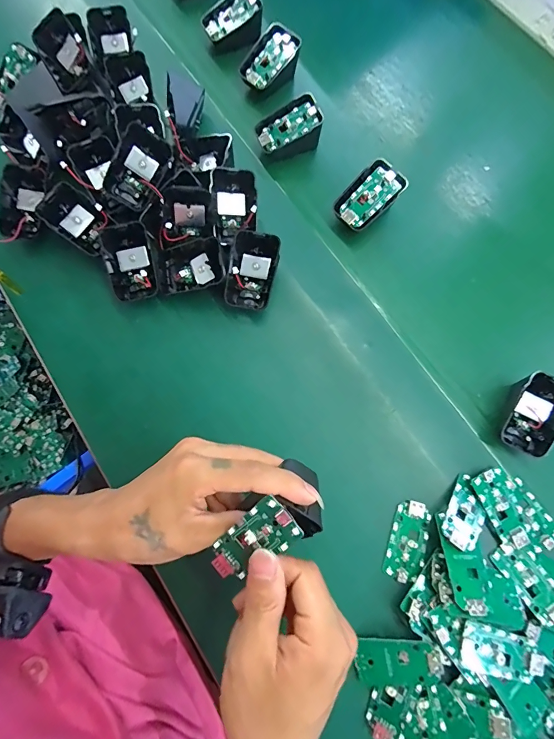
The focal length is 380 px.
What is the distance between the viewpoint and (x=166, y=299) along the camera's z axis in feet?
1.15

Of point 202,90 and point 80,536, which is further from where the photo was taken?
point 202,90

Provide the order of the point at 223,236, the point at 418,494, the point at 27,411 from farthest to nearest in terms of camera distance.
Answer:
the point at 27,411 → the point at 223,236 → the point at 418,494

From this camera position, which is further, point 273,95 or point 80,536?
point 273,95

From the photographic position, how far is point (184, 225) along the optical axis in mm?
366

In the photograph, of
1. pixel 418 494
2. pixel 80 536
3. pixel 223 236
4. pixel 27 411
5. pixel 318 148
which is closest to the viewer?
pixel 80 536

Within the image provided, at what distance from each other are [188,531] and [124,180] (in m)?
0.33

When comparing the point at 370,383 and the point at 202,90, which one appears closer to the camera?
the point at 370,383

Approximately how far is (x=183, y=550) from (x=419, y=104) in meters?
0.54

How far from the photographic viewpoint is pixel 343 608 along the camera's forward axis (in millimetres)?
308

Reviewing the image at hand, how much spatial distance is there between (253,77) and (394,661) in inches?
23.23

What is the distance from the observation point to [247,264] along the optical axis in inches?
14.07

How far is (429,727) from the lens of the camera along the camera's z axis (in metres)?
0.28

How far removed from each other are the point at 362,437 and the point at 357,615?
144 millimetres

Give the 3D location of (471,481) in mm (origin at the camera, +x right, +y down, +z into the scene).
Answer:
(168, 97, 323)

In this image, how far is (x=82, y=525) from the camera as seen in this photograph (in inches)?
9.70

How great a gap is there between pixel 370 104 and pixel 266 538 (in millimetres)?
487

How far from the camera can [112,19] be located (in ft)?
1.39

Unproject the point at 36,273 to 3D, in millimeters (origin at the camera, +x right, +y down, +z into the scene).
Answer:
(-243, -97, 381)

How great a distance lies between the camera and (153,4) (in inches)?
20.91

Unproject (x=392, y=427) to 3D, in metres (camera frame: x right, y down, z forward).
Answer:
(0.104, 0.052, 0.339)

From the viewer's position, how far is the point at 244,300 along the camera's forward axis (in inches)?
14.35

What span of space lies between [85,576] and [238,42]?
63.2 cm
